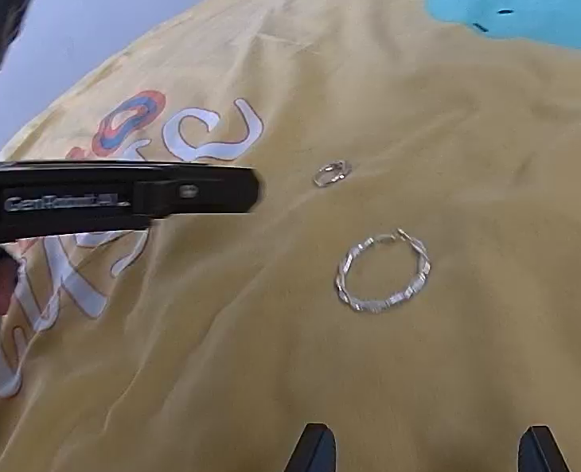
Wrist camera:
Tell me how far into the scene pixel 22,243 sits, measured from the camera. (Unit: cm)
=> 33.6 centimeters
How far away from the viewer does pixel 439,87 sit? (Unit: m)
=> 0.265 meters
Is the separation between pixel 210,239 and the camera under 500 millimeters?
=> Yes
